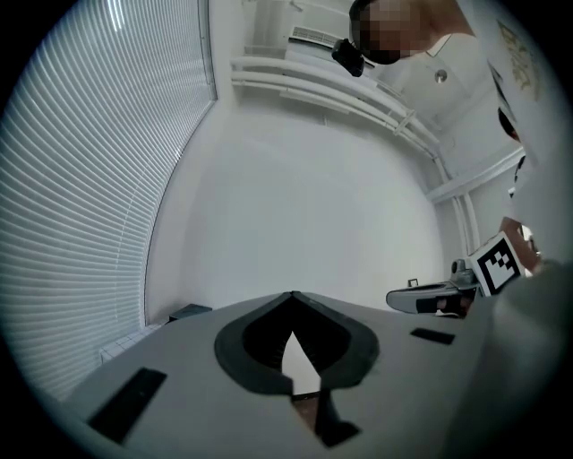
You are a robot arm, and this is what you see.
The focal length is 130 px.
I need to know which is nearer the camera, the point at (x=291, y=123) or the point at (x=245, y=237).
point at (x=245, y=237)
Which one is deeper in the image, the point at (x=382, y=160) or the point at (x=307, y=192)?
point at (x=382, y=160)
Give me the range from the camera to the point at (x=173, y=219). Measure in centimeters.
62.6
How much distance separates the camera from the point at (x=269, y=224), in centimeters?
89.2
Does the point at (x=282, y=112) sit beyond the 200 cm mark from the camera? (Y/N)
N
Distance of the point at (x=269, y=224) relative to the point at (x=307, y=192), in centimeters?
38.5
